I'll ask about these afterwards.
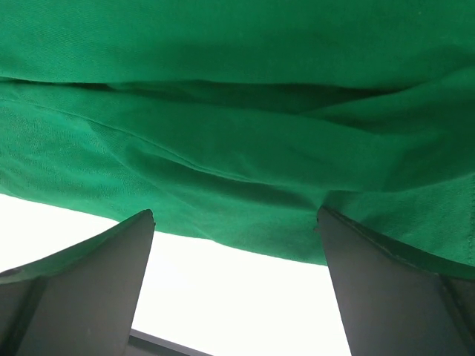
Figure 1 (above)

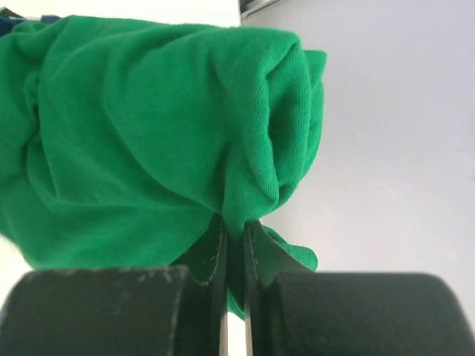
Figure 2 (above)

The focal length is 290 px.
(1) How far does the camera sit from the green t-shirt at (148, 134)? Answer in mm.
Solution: 118 millimetres
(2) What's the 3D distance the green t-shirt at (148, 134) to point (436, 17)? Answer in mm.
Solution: 360 millimetres
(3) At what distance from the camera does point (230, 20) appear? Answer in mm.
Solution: 481 millimetres
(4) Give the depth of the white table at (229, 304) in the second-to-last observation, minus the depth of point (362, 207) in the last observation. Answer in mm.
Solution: -179 millimetres
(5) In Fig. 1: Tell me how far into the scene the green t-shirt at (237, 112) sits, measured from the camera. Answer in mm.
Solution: 129 millimetres
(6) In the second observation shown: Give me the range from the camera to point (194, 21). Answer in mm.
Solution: 428 millimetres
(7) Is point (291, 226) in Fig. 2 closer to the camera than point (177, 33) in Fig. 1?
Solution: Nope
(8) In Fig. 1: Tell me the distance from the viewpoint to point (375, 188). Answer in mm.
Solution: 114 millimetres
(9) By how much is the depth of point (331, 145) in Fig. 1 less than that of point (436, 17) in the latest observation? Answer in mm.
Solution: 205 millimetres
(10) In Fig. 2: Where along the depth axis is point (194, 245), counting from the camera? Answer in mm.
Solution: 96 millimetres
